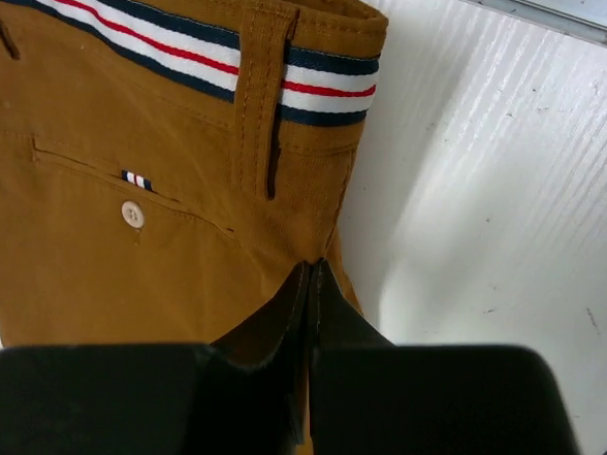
Operator: Do we move right or left to line up with the trousers seen at <120, 278>?
Robot: left
Operator: How far in front of the tool tip does the trousers seen at <120, 278> sit along the gripper's axis, ignoring sideways offset? [cm]
Robot: about 4.8 centimetres
